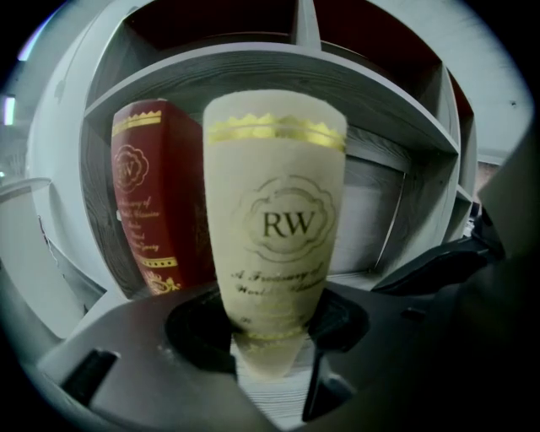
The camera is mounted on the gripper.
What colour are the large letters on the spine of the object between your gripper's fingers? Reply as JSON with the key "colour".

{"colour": "black"}

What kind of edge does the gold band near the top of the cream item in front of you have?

A zigzag, scalloped edge.

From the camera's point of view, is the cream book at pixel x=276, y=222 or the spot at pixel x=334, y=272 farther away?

the spot at pixel x=334, y=272

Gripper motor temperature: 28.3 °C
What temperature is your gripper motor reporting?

My gripper motor is reporting 28.3 °C.

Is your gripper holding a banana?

No, it isn't.

